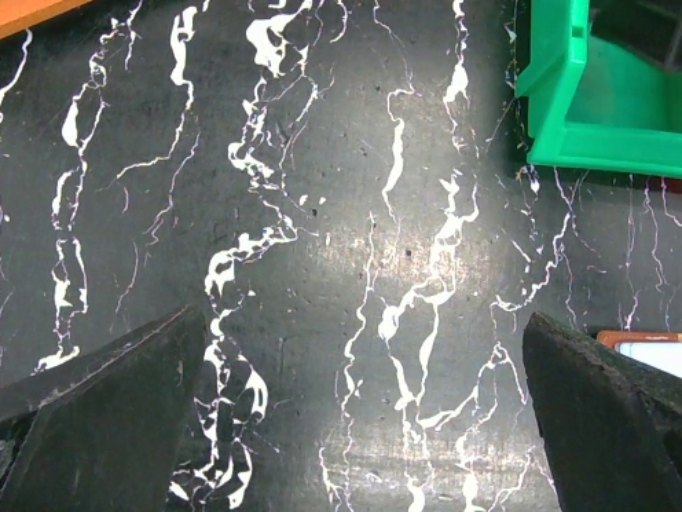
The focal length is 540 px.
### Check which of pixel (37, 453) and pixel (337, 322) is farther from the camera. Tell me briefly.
The more distant is pixel (337, 322).

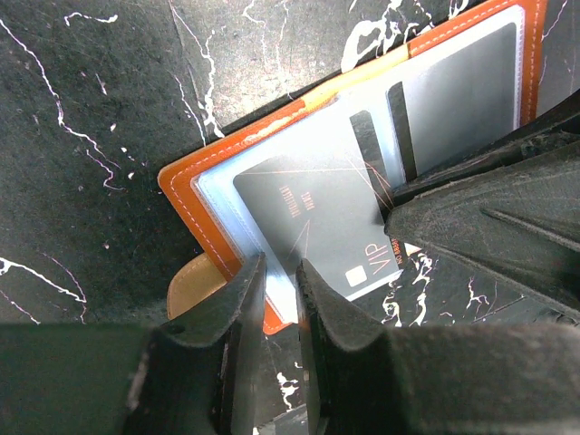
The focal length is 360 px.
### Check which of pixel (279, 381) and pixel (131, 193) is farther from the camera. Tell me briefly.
The more distant is pixel (279, 381).

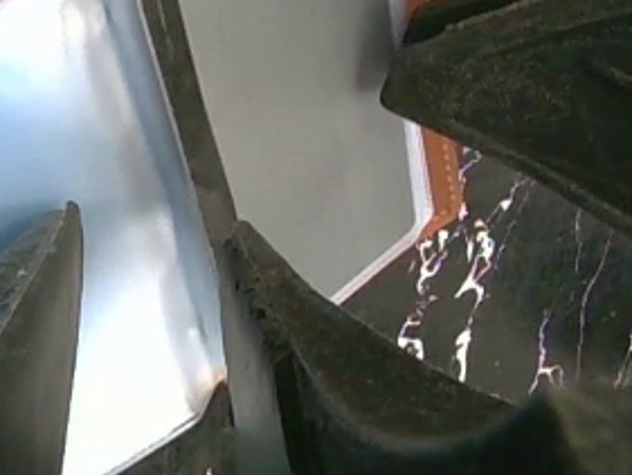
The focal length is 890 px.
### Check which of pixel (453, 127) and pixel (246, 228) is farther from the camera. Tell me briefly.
The more distant is pixel (453, 127).

